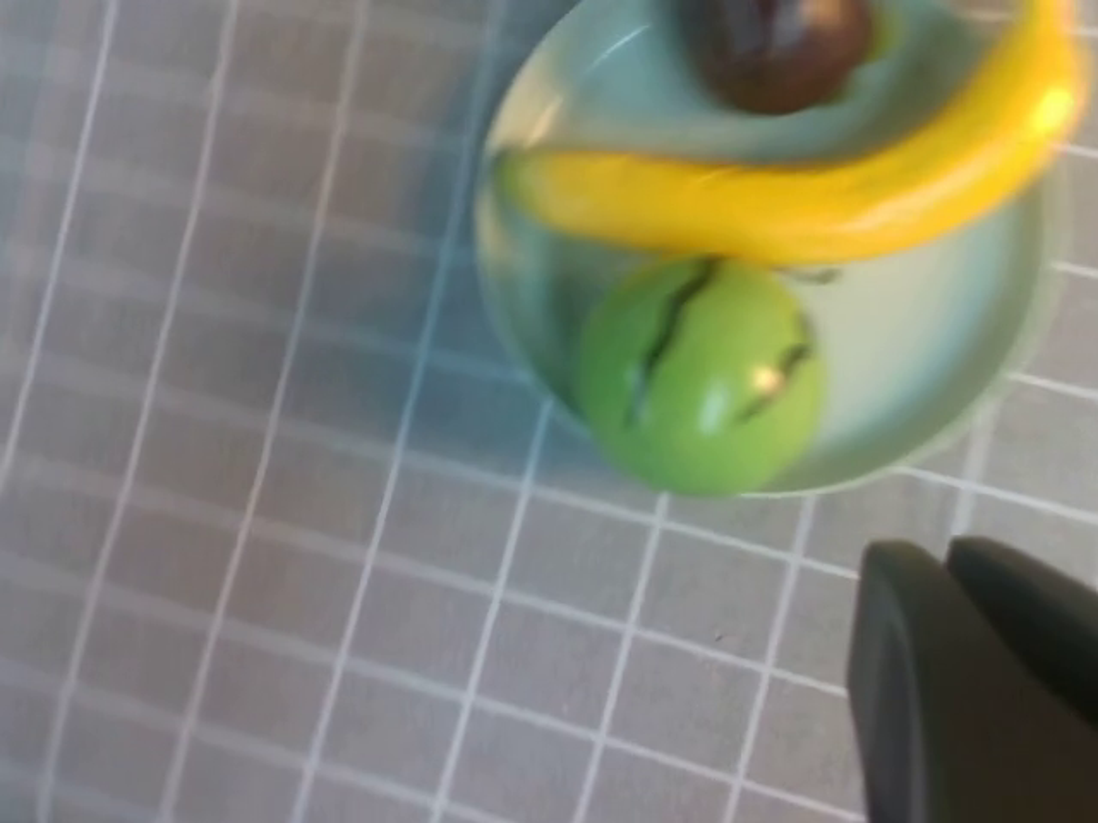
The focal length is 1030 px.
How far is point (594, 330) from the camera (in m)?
0.303
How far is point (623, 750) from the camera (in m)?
0.359
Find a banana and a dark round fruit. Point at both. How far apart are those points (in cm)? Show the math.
Banana: at (944, 175), depth: about 31.0 cm
Dark round fruit: at (767, 55), depth: about 31.6 cm
Offset across the image: about 6.4 cm
Depth offset = 31.6 - 31.0 = 0.6 cm
Total distance = sqrt(offset across the image^2 + depth offset^2) = sqrt(6.4^2 + 0.6^2) = 6.4 cm
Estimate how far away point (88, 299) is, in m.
0.387
